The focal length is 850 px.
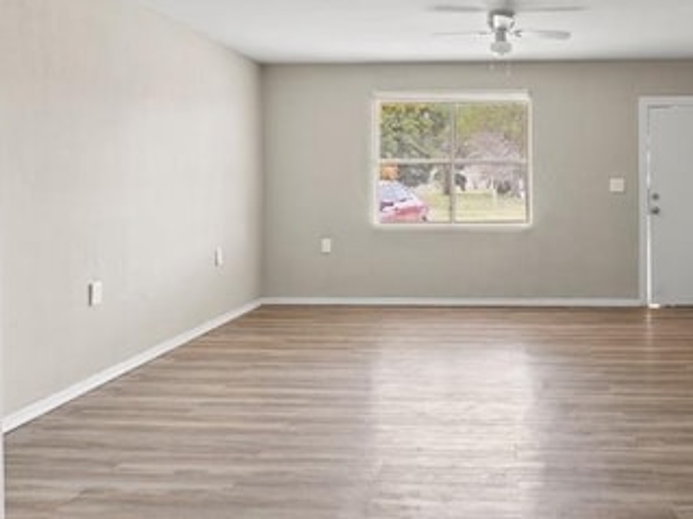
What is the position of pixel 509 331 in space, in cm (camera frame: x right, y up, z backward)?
(128, -56, -656)

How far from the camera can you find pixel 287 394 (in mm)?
4828

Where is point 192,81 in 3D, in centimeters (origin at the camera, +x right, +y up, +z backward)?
(-113, 134, -655)

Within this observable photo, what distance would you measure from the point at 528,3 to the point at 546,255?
10.6ft

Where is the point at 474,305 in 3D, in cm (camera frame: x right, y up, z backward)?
(121, -43, -793)

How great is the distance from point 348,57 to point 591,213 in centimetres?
268

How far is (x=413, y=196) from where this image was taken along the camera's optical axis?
817 centimetres

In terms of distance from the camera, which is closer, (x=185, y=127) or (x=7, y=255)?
(x=7, y=255)

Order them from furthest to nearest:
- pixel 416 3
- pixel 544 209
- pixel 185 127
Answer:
1. pixel 544 209
2. pixel 185 127
3. pixel 416 3

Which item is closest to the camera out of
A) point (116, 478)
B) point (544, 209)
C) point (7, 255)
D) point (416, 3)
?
point (116, 478)

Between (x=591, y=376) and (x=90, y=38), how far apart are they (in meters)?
3.51

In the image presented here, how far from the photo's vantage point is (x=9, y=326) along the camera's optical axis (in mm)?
4370

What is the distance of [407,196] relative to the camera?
8179 mm

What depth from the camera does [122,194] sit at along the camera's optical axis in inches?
216

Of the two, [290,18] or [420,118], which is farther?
[420,118]

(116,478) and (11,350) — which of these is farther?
(11,350)

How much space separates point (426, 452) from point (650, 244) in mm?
4725

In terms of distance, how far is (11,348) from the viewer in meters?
4.40

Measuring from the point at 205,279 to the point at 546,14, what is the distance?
3340 mm

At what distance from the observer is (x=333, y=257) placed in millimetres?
8274

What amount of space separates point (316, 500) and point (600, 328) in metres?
3.94

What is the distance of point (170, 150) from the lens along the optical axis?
20.3 ft

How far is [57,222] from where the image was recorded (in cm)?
475
